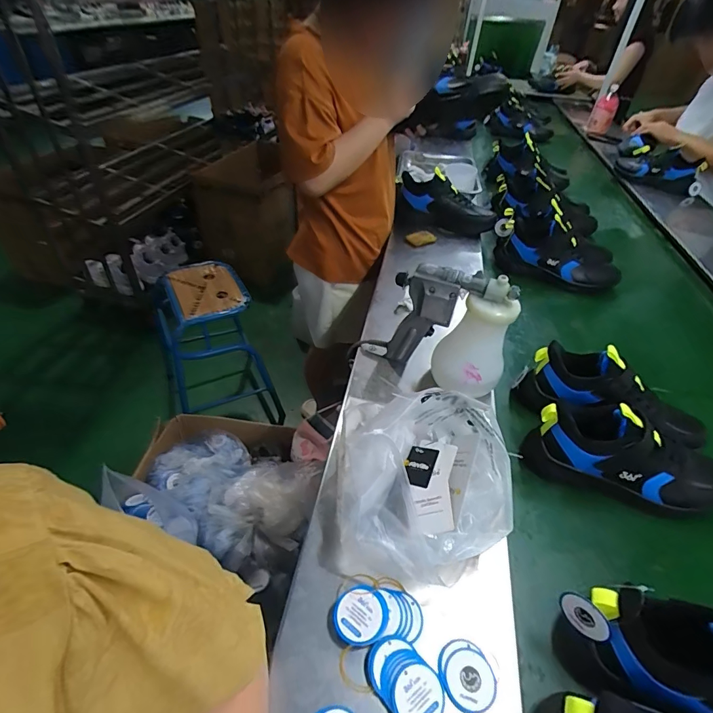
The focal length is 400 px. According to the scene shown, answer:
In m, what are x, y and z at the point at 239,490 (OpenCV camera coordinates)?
(-0.249, 0.286, 0.863)

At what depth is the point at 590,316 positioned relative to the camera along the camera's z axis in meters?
0.906

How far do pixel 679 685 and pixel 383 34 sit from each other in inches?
38.93

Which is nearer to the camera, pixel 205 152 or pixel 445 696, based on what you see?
pixel 445 696

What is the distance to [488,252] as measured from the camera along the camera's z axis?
3.564 ft

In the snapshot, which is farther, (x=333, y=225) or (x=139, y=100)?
(x=139, y=100)

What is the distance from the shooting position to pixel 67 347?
1601 mm

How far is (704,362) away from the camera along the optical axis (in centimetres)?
79.1

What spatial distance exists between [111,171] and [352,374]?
1.508 metres

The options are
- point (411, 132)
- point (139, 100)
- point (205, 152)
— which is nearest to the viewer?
point (411, 132)

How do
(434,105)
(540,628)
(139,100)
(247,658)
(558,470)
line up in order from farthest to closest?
(139,100), (434,105), (558,470), (540,628), (247,658)

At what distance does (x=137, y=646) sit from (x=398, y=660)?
290mm

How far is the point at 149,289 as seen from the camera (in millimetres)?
1702

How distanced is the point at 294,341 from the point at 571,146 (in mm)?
1528

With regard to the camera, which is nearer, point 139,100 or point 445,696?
point 445,696

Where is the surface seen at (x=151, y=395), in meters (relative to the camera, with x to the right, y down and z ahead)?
(-0.764, 0.145, 1.503)

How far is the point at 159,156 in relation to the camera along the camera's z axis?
5.341 ft

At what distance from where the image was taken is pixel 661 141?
144.1 cm

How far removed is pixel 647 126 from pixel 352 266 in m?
1.337

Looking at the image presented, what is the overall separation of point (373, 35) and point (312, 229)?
0.380m

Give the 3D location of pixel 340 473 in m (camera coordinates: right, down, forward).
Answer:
(-0.021, 0.150, 0.517)

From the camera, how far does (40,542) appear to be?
5.87 inches

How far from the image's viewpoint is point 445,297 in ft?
1.887
